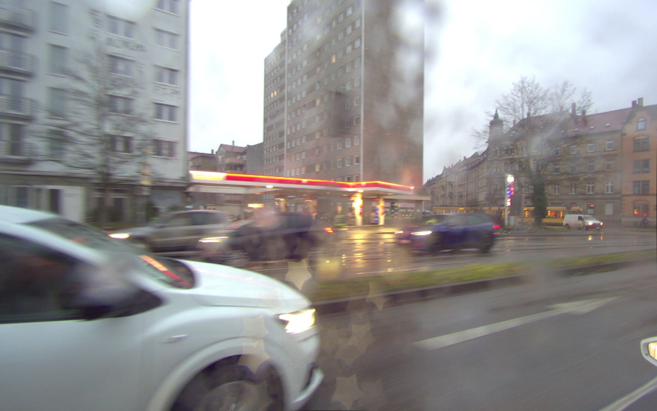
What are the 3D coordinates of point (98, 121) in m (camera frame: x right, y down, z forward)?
(-13.58, -4.82, 19.63)

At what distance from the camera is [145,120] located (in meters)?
25.6

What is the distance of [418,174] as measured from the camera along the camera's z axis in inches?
2144

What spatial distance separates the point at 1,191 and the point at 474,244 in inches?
1098

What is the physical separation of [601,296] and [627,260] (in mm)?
6053

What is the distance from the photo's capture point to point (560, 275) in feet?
26.7

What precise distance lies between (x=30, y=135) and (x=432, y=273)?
1066 inches

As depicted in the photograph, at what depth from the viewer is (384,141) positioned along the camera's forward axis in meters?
50.5

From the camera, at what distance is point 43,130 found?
59.6 ft

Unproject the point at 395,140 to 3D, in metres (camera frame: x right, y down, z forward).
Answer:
(9.84, -9.97, 51.87)

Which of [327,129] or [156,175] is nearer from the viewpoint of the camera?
[327,129]

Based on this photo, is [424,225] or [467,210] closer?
[424,225]

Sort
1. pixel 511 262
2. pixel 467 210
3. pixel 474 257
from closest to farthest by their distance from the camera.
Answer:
pixel 474 257 → pixel 511 262 → pixel 467 210

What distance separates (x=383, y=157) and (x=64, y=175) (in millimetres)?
38099

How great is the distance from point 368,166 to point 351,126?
43.9m

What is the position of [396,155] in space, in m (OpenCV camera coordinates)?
(10.18, -7.74, 52.05)

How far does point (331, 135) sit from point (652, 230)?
1827 inches

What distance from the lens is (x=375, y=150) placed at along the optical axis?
49456 millimetres

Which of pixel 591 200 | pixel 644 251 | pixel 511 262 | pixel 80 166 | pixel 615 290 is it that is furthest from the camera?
pixel 591 200

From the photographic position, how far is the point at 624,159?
186ft

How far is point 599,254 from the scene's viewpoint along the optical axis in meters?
10.6

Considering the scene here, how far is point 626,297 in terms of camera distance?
6086 mm

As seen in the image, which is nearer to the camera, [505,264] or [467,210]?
[505,264]
